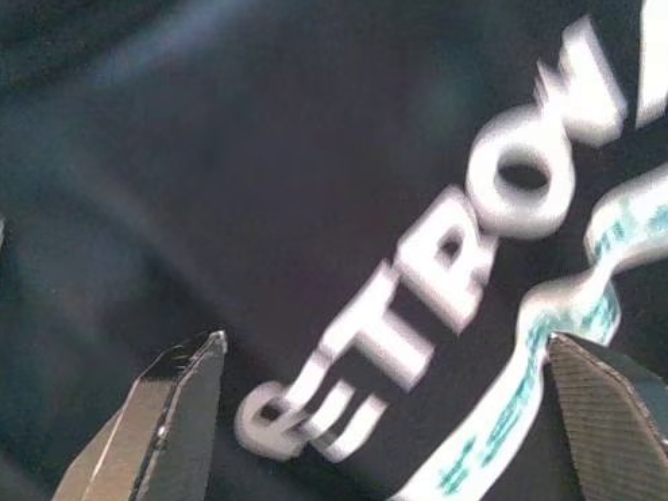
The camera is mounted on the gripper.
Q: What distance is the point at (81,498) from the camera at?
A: The point at (81,498) sits about 2.7 inches away.
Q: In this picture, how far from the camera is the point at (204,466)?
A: 3.6 inches or so.
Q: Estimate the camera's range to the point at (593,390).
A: Maybe 3.7 inches.
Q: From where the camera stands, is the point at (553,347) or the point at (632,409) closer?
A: Pretty sure it's the point at (632,409).
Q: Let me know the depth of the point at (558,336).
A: Depth: 4.5 inches.
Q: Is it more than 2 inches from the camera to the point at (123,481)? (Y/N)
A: Y
